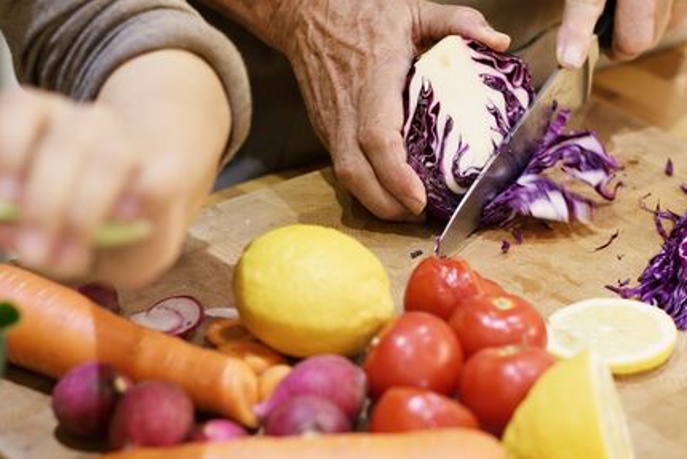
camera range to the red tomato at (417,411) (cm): 99.3
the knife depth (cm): 132.0
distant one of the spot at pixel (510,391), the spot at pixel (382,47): spot at pixel (382,47)
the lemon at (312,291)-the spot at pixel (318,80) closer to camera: lemon at (312,291)
